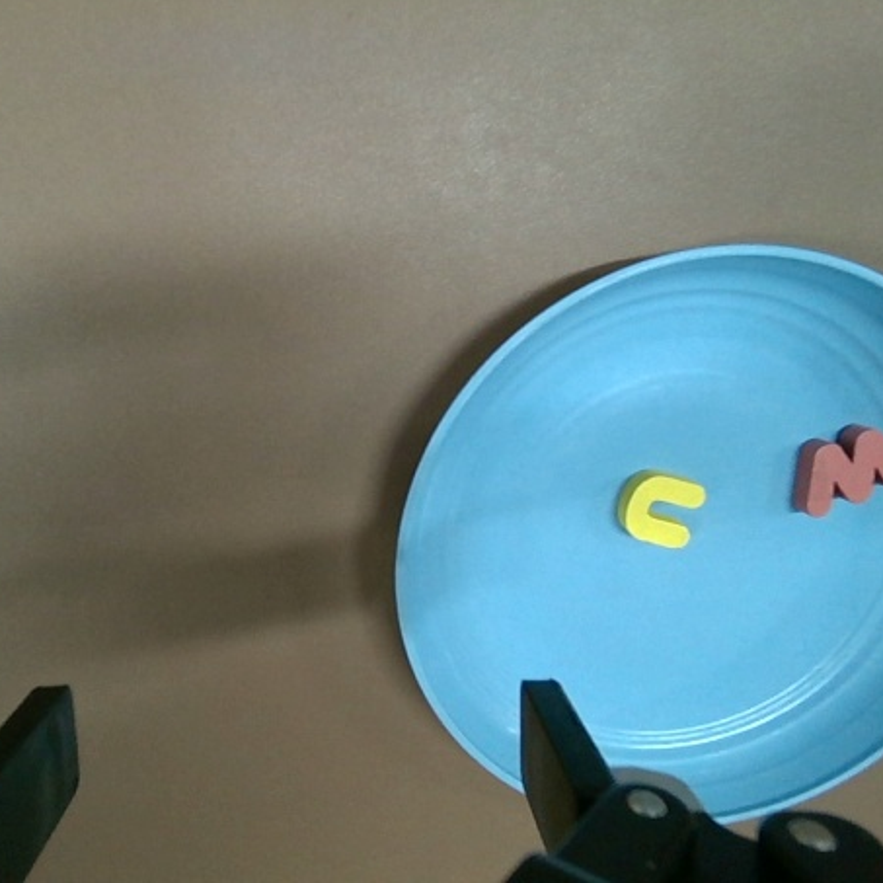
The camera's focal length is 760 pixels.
Figure out the three-component gripper-frame offset to the red letter at x=852, y=472. Use a full sentence.
The displacement from the fingertips to the red letter at x=852, y=472 in the end-effector frame is 17.5 cm right, 3.3 cm up and 8.2 cm forward.
Where's the yellow letter at x=638, y=511 relative to the claw, left or right? Use a full sentence.
To grasp the yellow letter at x=638, y=511, the jaws have to slide right.
Please estimate how far the blue plate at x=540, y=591 lies ahead of the gripper tips along its pointing axis. Use a full sentence.
Measured along the approach axis, the fingertips are short of the blue plate by 9.0 cm.
Is the robot's tool lined up with the blue plate, allowing 3 cm of error?
no
Along the gripper's forward direction, how far do the fingertips have left to the yellow letter at x=638, y=511? Use a full sentence.
Depth-wise, along the approach, the yellow letter at x=638, y=511 lies in front of the fingers by 8.1 cm.
